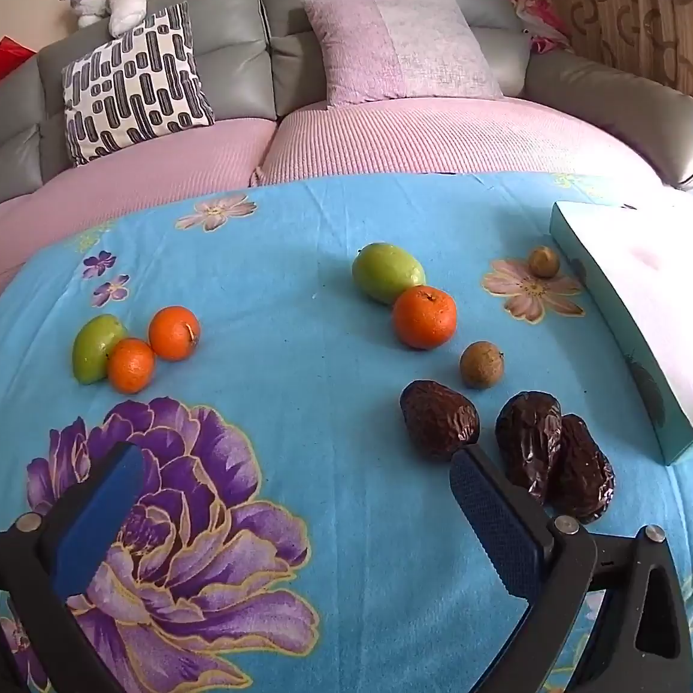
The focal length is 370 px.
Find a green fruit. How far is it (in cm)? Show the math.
Pixel: (383, 269)
Endpoints: (358, 287), (410, 255)
Span in the image = √((410 − 358)² + (287 − 255)²) = 61 px
Actual span ≈ 4.1 cm
Depth = focal length × actual span / span in the image = 370 × 4.1 / 61 = 24.9 cm
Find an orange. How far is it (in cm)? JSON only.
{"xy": [426, 312], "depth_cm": 19.6}
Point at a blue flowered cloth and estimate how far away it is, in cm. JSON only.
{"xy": [289, 548], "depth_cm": 14.3}
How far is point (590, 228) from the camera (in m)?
0.22
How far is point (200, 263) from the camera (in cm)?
31.0
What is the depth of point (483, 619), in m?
0.10
